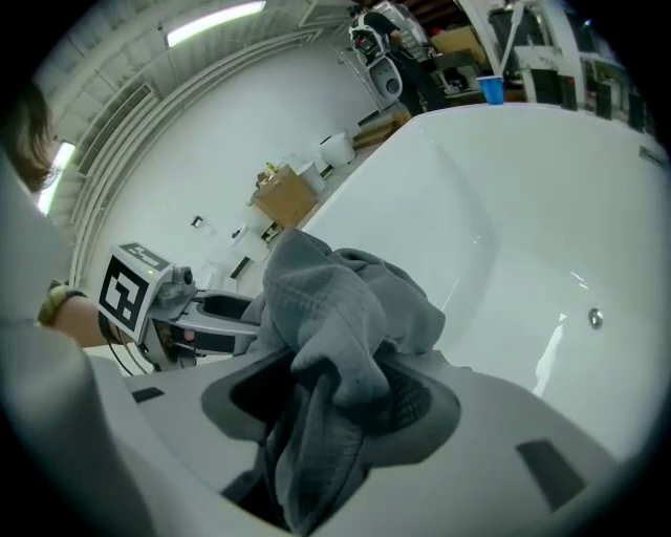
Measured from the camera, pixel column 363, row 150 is 2.345 metres away.
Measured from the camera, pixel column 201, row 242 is 2.081 metres away.
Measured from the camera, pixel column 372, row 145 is 2.260 metres away.
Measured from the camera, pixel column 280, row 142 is 2.093 metres away.
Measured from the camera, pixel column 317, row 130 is 2.288 metres away.
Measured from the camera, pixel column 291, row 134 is 2.124 metres away.
